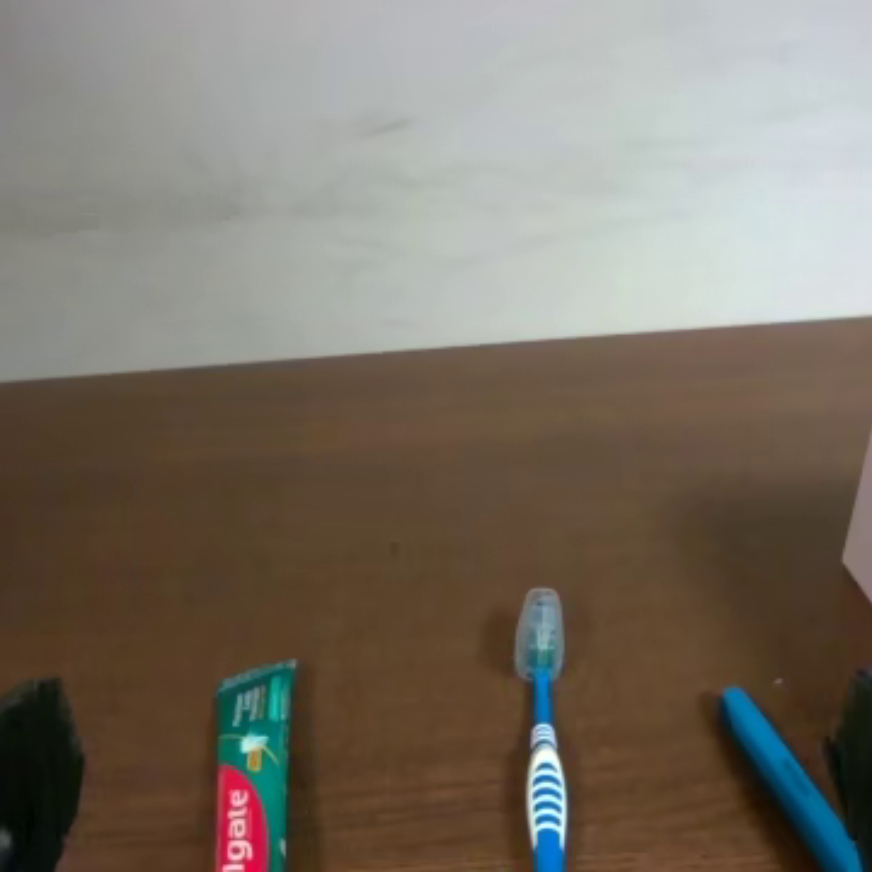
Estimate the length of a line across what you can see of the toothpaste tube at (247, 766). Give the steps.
True span: about 2.4 cm
Opposite edges: (219, 766), (287, 766)
Span in the image = 287 - 219 = 68 px
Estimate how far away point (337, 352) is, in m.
0.637
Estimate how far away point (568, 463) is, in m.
0.466
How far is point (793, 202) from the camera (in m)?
0.587
